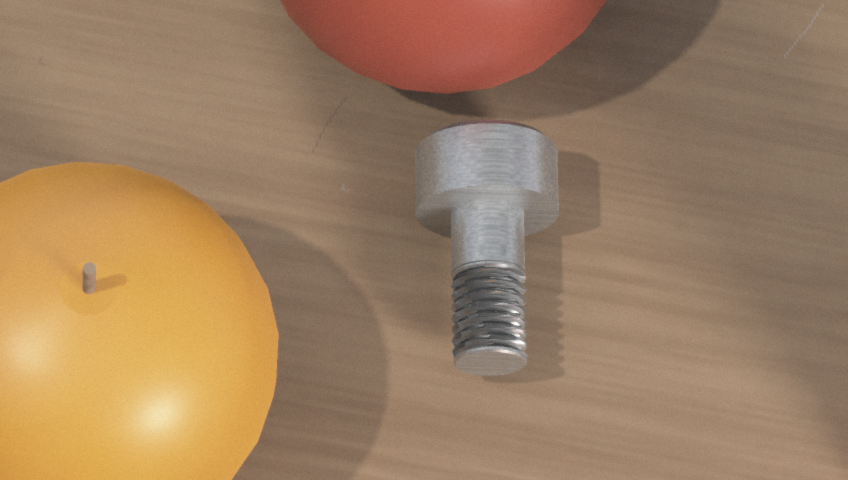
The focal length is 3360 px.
Operator: Not the pixel distance, the real one: how far is pixel (454, 72) from the bolt at (487, 229)? Answer in mm. A rough figure will do. Say it as you would aloud.
Robot: Thirty-four millimetres
Operator: Camera distance of pixel (341, 8)? Answer in mm. A rough figure will do. Say it as you would aloud.
Robot: Six hundred ninety-one millimetres
Operator: How far from the camera would you say pixel (486, 314) is? Answer in mm. A rough figure will do. Say it as you would aloud.
Robot: Six hundred ninety-seven millimetres
Operator: What's the range from the camera to the bolt at (487, 229)? Answer in mm. A rough figure will do. Say it as you would aloud.
Robot: Seven hundred three millimetres
Operator: What distance is pixel (658, 469) from the camera at? Answer in mm. A rough figure will do. Say it as you would aloud.
Robot: Seven hundred eleven millimetres
Operator: Less than 300 millimetres from the camera: is that where pixel (10, 251) is?
Robot: No
Operator: What is the true 3D distance from pixel (658, 469) to pixel (486, 314)? Answer in mm. A rough figure will do. Say it as you would aloud.
Robot: Fifty-one millimetres
Operator: Compute the depth of pixel (680, 365) in camera coordinates. Answer in mm. A rough figure will do. Say it as you would aloud.
Robot: Seven hundred twenty-one millimetres
